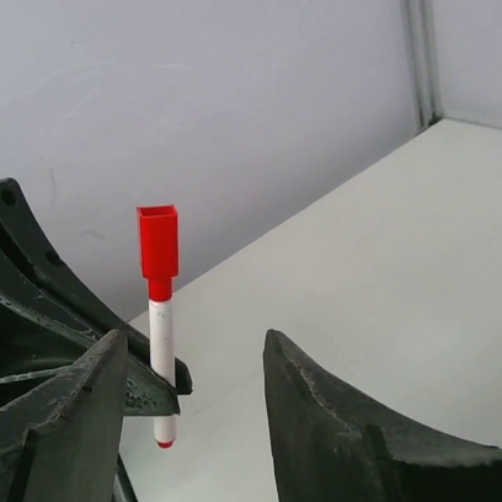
**Fingertips to the red cap at pixel column 158, row 222, what's the distance?
A) 2 centimetres
B) 4 centimetres
C) 6 centimetres
D) 3 centimetres**
B

